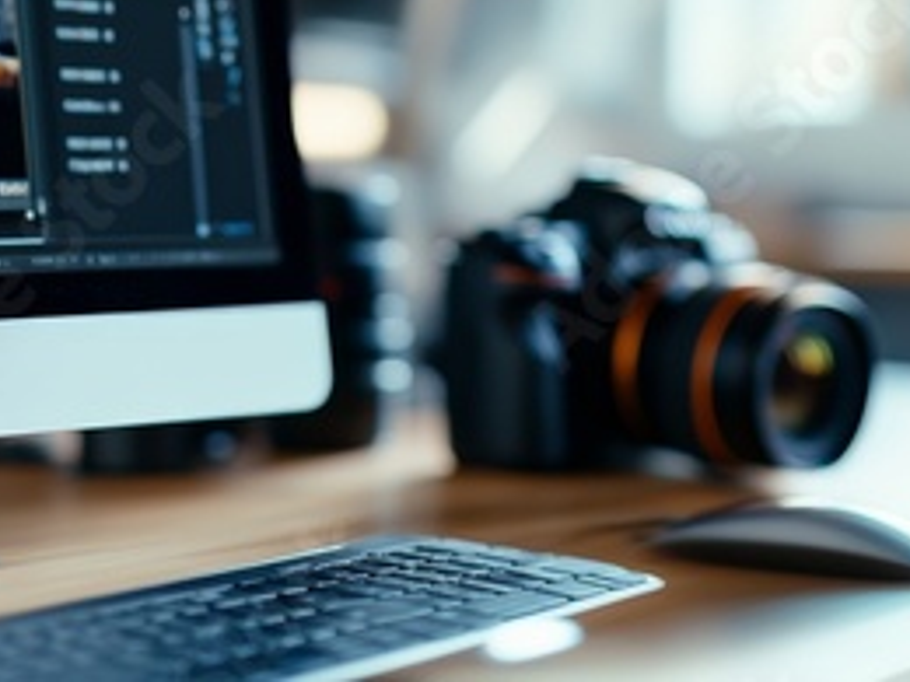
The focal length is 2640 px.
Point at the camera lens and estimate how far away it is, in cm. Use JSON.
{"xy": [743, 365], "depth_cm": 114.2}
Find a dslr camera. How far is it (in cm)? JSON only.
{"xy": [645, 337], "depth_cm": 118.2}
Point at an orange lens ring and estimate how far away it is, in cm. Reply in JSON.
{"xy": [712, 375], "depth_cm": 114.8}
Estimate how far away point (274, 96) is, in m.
1.059
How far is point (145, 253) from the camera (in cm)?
100.0
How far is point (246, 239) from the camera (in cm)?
103.7
